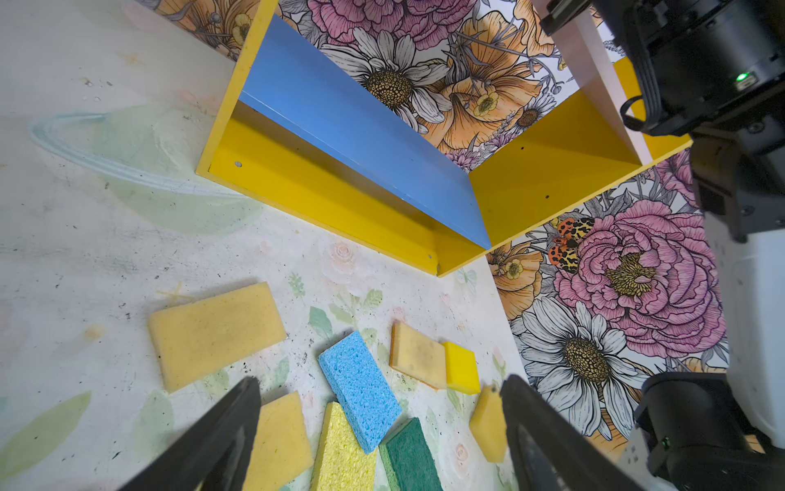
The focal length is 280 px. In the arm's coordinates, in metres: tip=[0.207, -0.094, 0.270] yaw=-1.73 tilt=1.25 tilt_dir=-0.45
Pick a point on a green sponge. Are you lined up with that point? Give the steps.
Green sponge: pixel (410, 467)
Going straight down, the gripper lands at: (191, 447)
Error right in the picture: about 0.260 m
Error up in the picture: about -0.013 m
Picture right, in the arm's axes = (cos(yaw), sin(yaw)) = (cos(-1.73), sin(-1.73)) = (-0.159, -0.987)
Picture up, in the arm's axes = (-sin(yaw), cos(yaw)) = (0.987, -0.159)
Move = error right * picture right + error up * picture up = 0.260 * (-0.159, -0.987) + (-0.013) * (0.987, -0.159) = (-0.054, -0.255) m
New position = tip + move = (0.207, -0.094) + (-0.054, -0.255) = (0.153, -0.349) m
Distance to move = sqrt((-0.054)^2 + (-0.255)^2) = 0.261 m
Lined up (within 0.02 m)? 0.261 >= 0.02, so no
